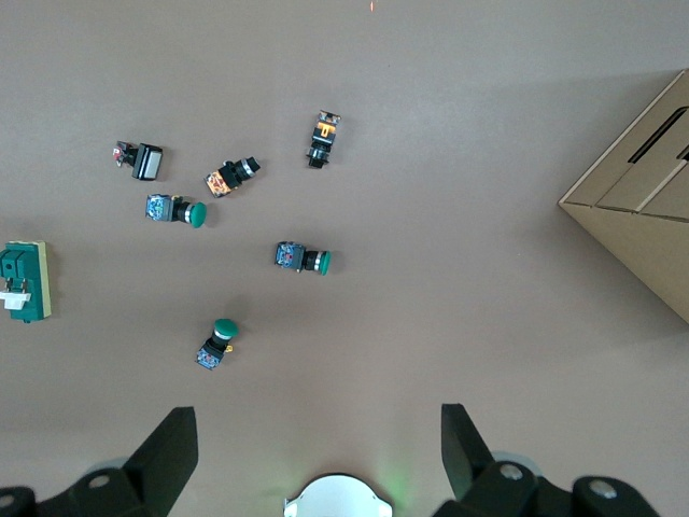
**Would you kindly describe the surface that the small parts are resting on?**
They are resting on a plain, smooth, greyish surface.

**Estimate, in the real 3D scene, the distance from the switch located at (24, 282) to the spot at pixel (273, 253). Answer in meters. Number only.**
0.377

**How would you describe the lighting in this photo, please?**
Soft and fairly even, with faint shadows.

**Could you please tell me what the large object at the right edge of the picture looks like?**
It looks like a tan, cardboard-coloured box with dark slots, only partly in view.

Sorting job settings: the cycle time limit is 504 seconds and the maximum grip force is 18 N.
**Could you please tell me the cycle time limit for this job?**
504 seconds

